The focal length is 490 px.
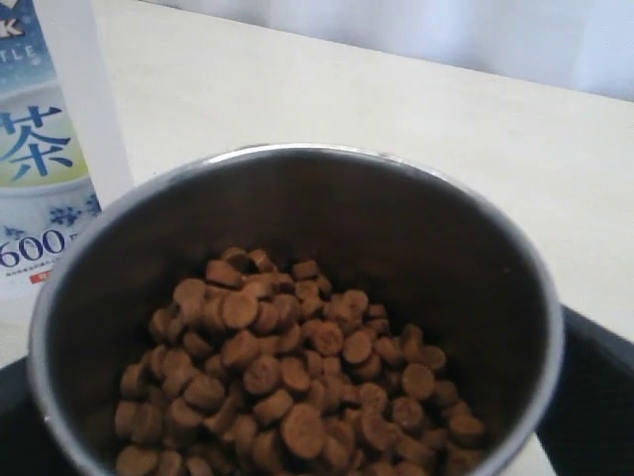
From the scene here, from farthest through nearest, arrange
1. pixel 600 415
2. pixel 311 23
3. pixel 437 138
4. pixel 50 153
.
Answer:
pixel 311 23, pixel 437 138, pixel 50 153, pixel 600 415

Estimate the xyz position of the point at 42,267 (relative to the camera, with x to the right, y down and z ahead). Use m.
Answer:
(-0.089, 0.016, 0.161)

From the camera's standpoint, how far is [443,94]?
0.349 meters

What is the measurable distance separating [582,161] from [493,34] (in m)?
0.146

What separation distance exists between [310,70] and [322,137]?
0.115 m

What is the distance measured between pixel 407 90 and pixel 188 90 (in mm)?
158

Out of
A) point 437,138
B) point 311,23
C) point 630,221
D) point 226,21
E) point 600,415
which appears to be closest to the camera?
point 600,415

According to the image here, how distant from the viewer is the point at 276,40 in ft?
1.490

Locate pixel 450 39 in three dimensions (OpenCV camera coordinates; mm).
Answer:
(107, -143, 392)

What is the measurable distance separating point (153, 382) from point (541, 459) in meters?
0.107

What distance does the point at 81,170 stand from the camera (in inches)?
5.95

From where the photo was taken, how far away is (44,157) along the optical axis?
0.142m

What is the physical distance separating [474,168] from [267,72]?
19.3 cm

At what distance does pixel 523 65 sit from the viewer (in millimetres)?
369

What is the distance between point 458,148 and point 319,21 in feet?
0.767

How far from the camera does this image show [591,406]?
0.290ft

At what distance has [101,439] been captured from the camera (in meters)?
0.089

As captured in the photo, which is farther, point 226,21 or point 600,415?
point 226,21

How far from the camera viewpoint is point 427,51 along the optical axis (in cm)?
40.9

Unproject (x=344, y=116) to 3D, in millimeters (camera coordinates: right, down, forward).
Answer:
(18, -67, 319)

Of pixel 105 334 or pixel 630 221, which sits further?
pixel 630 221

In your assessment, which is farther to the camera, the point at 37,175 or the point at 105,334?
the point at 37,175

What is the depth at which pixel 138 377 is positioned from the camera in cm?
9.7
